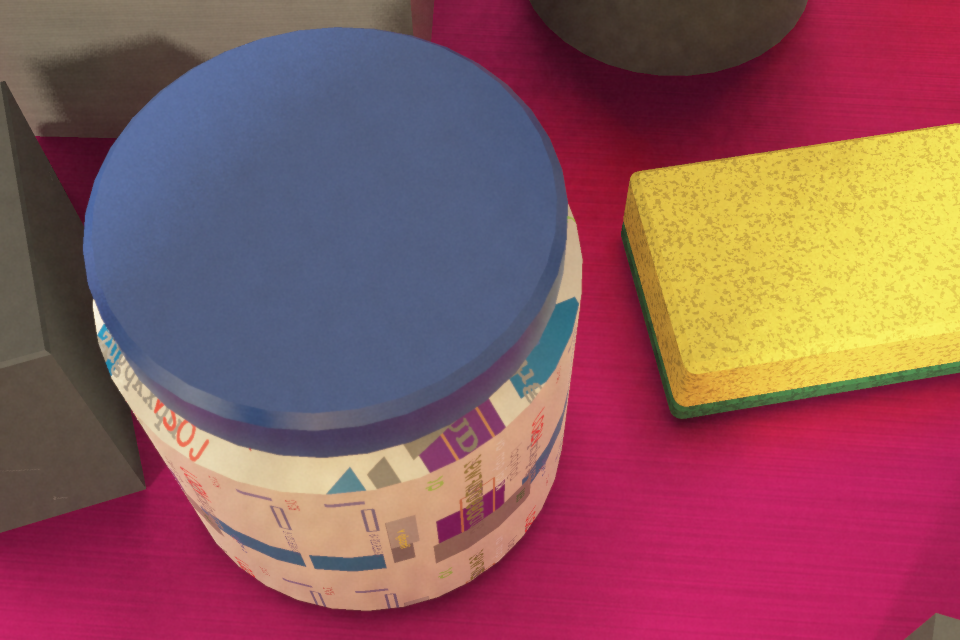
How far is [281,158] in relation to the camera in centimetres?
20.6

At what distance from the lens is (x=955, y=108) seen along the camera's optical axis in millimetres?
332

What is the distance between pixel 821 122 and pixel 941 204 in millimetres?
56

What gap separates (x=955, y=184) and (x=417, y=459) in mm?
163

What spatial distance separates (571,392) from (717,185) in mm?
61

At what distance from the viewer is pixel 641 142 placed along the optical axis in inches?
12.87

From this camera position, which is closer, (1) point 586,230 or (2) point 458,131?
(2) point 458,131

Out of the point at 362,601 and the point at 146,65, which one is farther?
the point at 146,65

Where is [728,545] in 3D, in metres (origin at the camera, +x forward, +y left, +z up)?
(0.271, -0.057, -0.051)

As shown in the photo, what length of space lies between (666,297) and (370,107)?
0.094 metres

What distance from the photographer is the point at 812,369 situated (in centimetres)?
27.3

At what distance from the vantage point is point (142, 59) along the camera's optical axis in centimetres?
30.0

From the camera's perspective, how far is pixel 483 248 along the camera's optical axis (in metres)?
0.196

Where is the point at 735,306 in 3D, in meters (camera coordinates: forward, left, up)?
(0.270, -0.058, 0.003)

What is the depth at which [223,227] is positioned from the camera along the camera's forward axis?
0.199m

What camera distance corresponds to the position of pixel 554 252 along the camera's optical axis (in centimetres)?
19.7

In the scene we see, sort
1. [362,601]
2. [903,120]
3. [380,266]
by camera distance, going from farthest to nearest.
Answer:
[903,120] → [362,601] → [380,266]

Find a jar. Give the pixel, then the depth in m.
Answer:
(343, 308), 0.191 m
